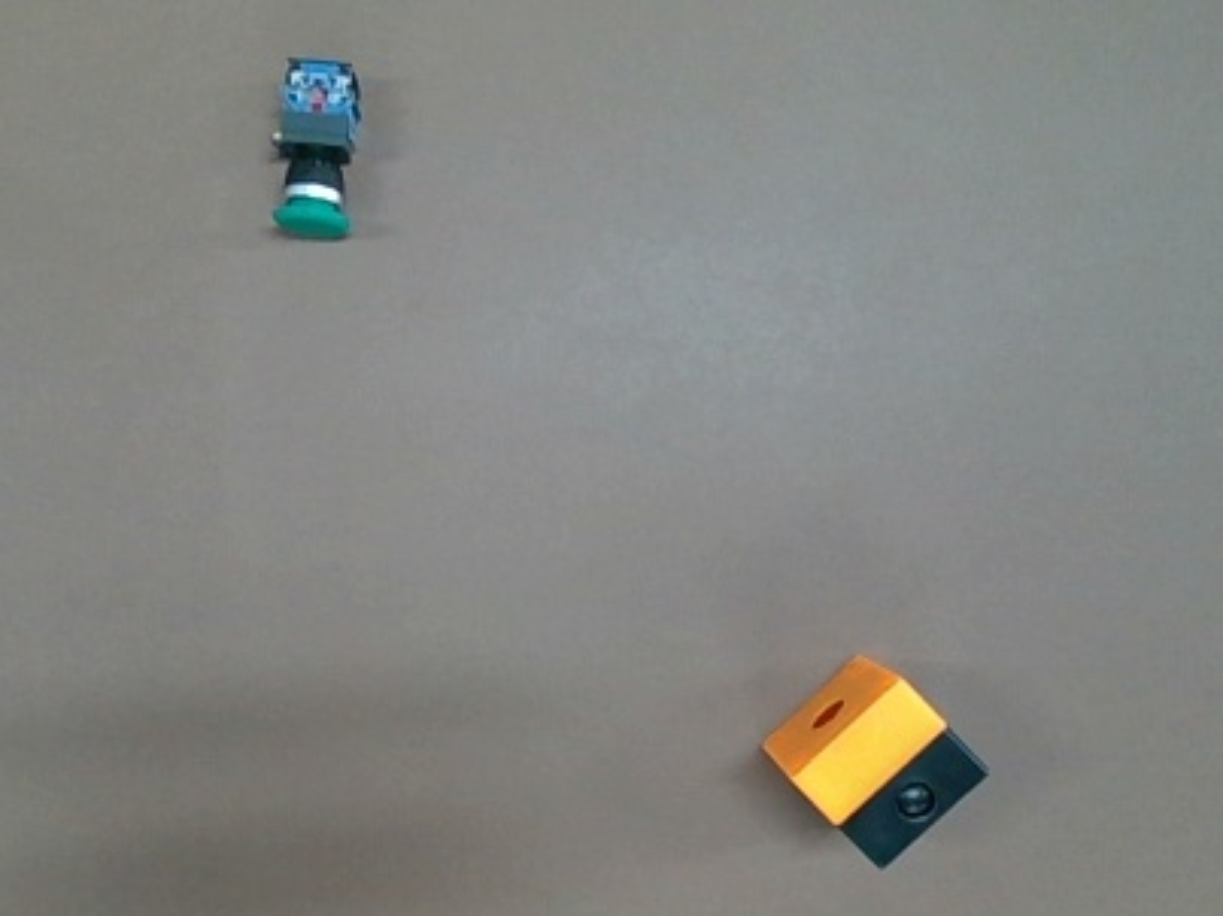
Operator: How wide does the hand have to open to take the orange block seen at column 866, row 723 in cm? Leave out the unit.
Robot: 7.1
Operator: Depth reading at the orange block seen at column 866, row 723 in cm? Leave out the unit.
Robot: 55.5
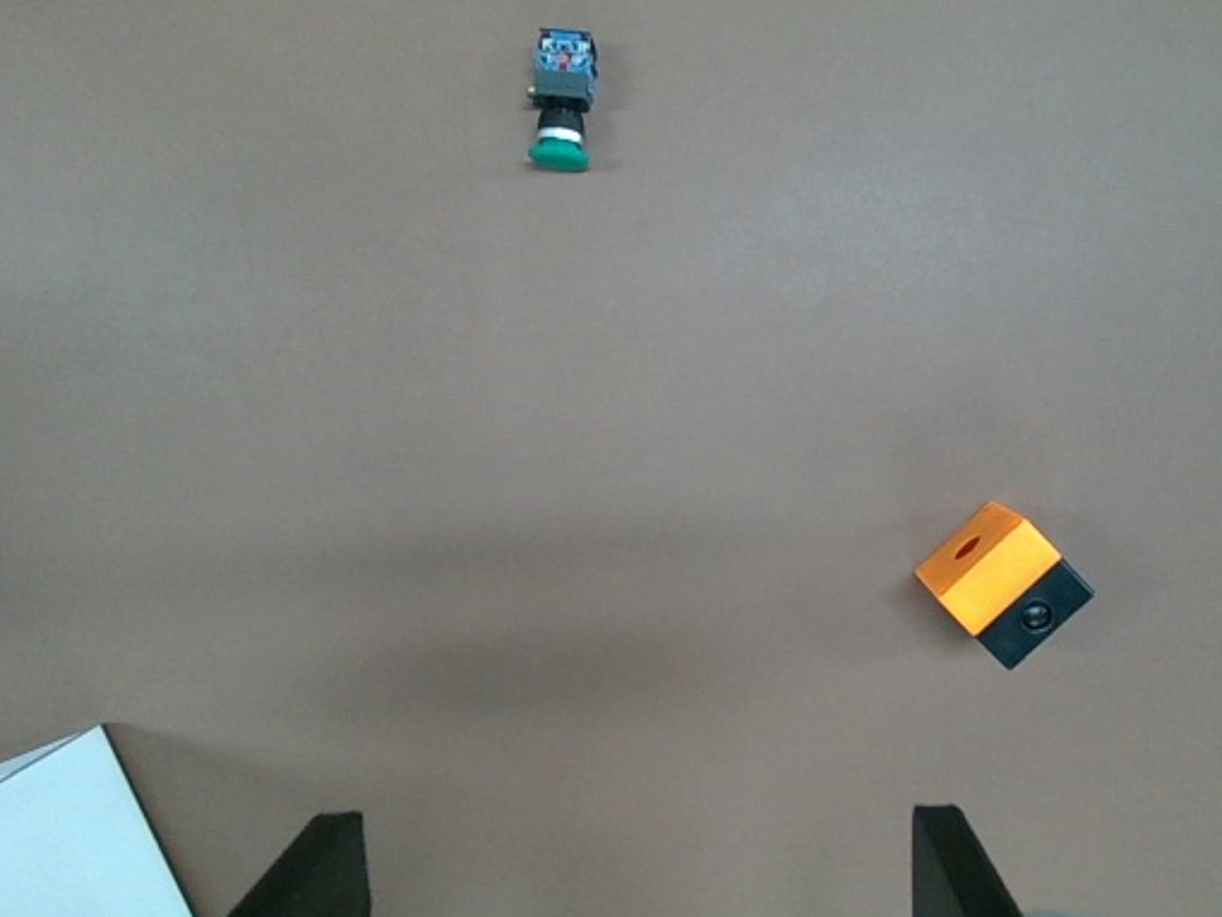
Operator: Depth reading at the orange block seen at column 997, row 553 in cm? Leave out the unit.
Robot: 55.5
